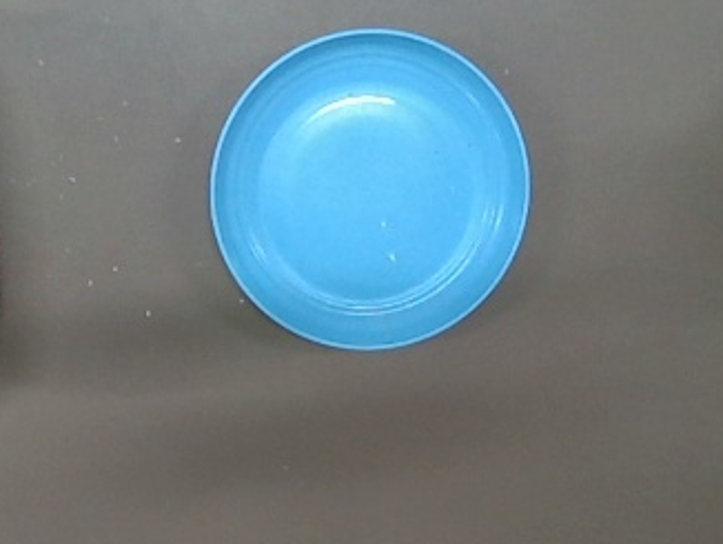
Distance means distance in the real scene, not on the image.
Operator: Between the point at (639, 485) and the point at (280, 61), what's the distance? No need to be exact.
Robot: 383 millimetres
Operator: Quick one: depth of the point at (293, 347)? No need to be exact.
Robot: 575 millimetres
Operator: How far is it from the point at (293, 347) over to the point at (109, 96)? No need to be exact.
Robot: 201 millimetres
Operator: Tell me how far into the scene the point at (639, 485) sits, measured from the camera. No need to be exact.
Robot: 620 millimetres
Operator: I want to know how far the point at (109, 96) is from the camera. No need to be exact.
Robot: 532 millimetres
